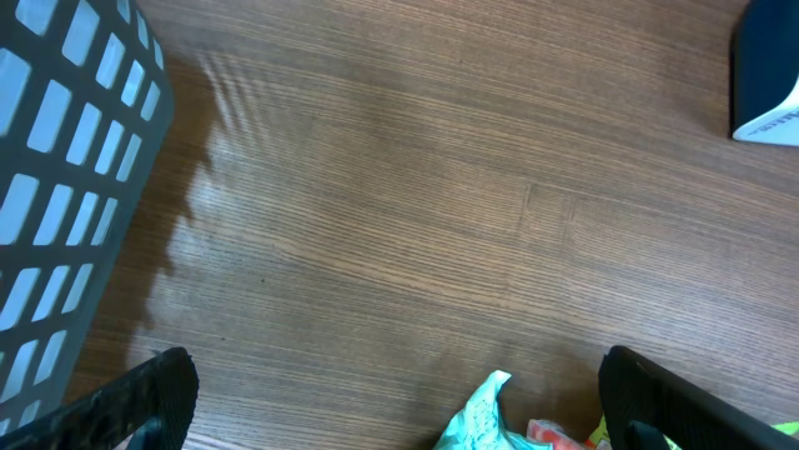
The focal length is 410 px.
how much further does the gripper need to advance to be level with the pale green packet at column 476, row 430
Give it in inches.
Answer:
3.9 inches
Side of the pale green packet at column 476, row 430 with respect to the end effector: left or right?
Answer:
Right
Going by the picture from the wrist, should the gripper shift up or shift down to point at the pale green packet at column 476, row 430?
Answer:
Down
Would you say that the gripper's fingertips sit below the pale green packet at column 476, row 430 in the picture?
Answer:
No
